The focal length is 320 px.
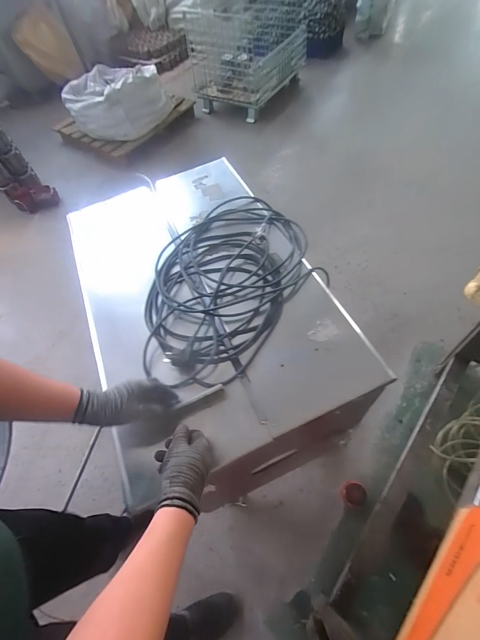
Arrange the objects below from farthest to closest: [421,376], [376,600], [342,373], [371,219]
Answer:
[371,219]
[421,376]
[376,600]
[342,373]

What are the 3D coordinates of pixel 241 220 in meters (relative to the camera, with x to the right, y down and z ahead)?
(0.004, -0.280, 0.909)

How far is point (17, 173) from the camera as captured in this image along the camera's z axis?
229.0 cm

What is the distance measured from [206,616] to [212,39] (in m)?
3.114

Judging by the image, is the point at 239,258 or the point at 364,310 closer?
the point at 239,258

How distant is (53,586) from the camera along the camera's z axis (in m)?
0.801

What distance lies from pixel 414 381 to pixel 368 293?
479mm

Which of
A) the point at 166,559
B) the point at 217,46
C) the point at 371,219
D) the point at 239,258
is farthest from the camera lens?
the point at 217,46

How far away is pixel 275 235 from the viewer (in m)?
0.880

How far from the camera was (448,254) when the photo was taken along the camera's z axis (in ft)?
5.339

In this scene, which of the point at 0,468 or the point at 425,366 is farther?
the point at 425,366

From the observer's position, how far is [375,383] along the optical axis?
619 millimetres

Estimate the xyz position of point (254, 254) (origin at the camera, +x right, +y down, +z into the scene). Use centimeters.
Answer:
(3.8, -16.7, 82.6)

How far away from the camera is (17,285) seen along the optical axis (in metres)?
1.967

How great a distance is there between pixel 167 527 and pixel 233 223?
73.2cm

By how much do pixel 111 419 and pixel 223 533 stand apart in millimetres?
833

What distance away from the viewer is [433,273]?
62.52 inches

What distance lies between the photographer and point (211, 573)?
1076 mm

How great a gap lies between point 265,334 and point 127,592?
475 mm

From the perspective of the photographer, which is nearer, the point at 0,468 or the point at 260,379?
the point at 260,379

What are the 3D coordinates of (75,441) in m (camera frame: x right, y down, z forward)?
(-0.737, 0.542, 1.443)

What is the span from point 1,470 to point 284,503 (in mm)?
965

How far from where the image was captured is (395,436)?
1242 mm
